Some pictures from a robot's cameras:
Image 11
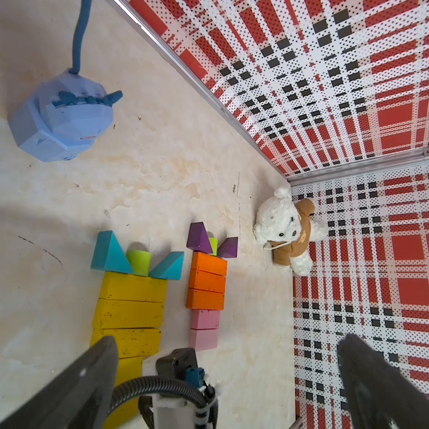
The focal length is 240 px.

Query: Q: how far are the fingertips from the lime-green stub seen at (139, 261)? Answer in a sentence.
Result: The lime-green stub seen at (139, 261) sits 258 millimetres from the gripper's fingertips.
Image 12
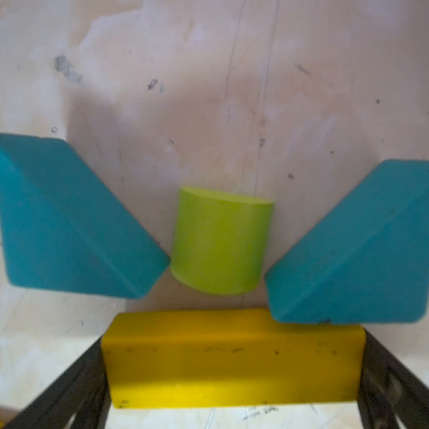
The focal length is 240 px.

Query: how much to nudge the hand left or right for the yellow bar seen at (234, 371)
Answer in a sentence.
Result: I need to move sideways to line up with the yellow bar seen at (234, 371), and the move is 2 millimetres right.
